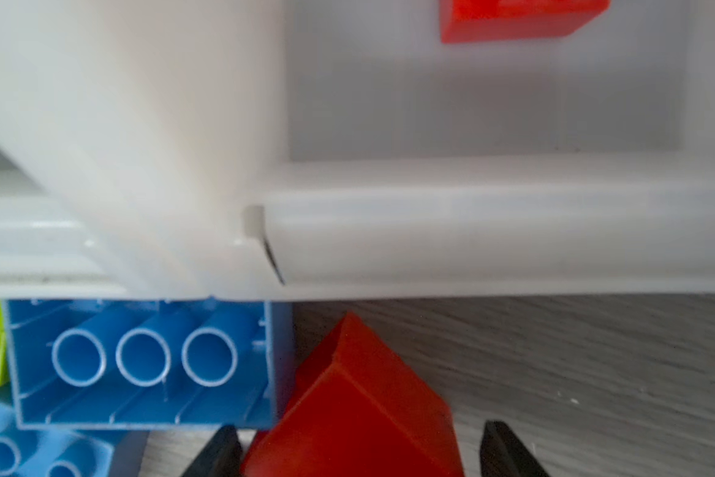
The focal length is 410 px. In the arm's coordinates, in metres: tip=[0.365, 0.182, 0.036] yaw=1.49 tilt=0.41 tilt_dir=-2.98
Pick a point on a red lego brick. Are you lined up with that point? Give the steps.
Red lego brick: pixel (356, 466)
Going straight down, the gripper lands at: (361, 442)
Offset right in the image ~ 0.000 m
Offset up in the image ~ 0.000 m
Image right, in the arm's axes = (cos(yaw), sin(yaw)) = (cos(1.49), sin(1.49)) = (0.081, 0.997)
Image up, in the arm's axes = (-sin(yaw), cos(yaw)) = (-0.997, 0.081)
Move = offset right * image right + offset up * image up = 0.000 * (0.081, 0.997) + 0.000 * (-0.997, 0.081) = (0.000, 0.000) m
Target = tip + move = (0.365, 0.182) + (0.000, 0.000) = (0.365, 0.182) m
Distance to move = sqrt(0.000**2 + 0.000**2) = 0.000 m
Lined up (within 0.02 m)? 0.000 < 0.02, so yes
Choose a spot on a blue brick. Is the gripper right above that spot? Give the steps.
Blue brick: pixel (111, 363)
Going straight down, the gripper lands at: (361, 442)
Offset right in the image ~ -0.060 m
Offset up in the image ~ 0.015 m
Image right, in the arm's axes = (cos(yaw), sin(yaw)) = (cos(1.49), sin(1.49)) = (0.081, 0.997)
Image up, in the arm's axes = (-sin(yaw), cos(yaw)) = (-0.997, 0.081)
Move = offset right * image right + offset up * image up = -0.060 * (0.081, 0.997) + 0.015 * (-0.997, 0.081) = (-0.020, -0.059) m
Target = tip + move = (0.365, 0.182) + (-0.020, -0.059) = (0.345, 0.123) m
Distance to move = sqrt((-0.020)**2 + (-0.059)**2) = 0.062 m
Lined up (within 0.02 m)? 0.062 >= 0.02, so no
